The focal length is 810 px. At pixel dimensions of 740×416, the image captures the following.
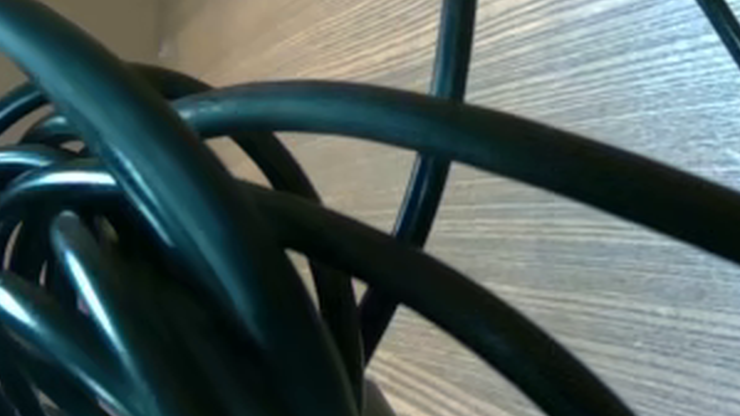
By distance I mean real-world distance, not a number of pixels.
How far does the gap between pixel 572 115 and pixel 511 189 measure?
36 millimetres

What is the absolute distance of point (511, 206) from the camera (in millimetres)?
263

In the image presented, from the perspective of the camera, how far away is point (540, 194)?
25.1cm

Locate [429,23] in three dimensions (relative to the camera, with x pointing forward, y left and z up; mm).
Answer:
(314, -23, 73)

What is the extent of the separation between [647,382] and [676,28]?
0.291ft

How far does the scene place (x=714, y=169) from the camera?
0.193m

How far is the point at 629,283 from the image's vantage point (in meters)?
0.216

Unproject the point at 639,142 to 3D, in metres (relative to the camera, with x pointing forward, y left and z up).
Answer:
(0.213, -0.070, 0.017)

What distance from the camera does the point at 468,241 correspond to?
286 mm

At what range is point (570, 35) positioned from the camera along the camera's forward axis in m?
0.237

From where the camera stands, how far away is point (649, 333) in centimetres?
21.1

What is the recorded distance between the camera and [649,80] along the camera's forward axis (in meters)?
0.210

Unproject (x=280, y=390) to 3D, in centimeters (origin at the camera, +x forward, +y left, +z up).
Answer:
(5.9, 0.7, -1.3)

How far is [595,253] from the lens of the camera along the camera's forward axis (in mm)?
229

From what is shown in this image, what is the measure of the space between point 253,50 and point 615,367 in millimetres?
365
